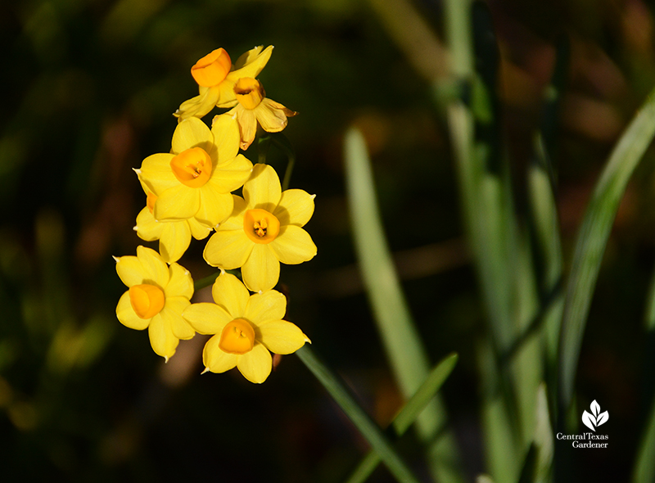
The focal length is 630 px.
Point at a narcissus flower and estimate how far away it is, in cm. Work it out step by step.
Position in the image: (243, 329)
Edge pixels: (192, 304), (292, 352)
Span in pixels = √((292 − 192)² + (352 − 304)²) = 111 px
Actual span ≈ 3.4 cm
Depth = focal length × actual span ÷ span in pixels = 630 × 3.4 ÷ 111 = 19.3 cm
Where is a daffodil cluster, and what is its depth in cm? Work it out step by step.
Position in the image: (226, 225)
Edge pixels: (211, 370), (226, 53)
Span in pixels = √((226 − 211)² + (370 − 53)²) = 317 px
Actual span ≈ 9.8 cm
Depth = focal length × actual span ÷ span in pixels = 630 × 9.8 ÷ 317 = 19.5 cm
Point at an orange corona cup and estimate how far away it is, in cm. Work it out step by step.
Position in the image: (212, 68)
Edge pixels: (196, 81), (228, 55)
Span in pixels = √((228 − 196)² + (81 − 55)²) = 41 px
Actual span ≈ 1.4 cm
Depth = focal length × actual span ÷ span in pixels = 630 × 1.4 ÷ 41 = 21.5 cm
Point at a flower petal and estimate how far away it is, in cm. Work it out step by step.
Position in the image: (282, 336)
Edge pixels: (259, 332), (308, 341)
Span in pixels = √((308 − 259)² + (341 − 332)²) = 50 px
Actual span ≈ 1.5 cm
Depth = focal length × actual span ÷ span in pixels = 630 × 1.5 ÷ 50 = 18.9 cm
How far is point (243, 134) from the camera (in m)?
0.200
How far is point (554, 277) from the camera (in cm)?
25.8
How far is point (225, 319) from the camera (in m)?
0.195
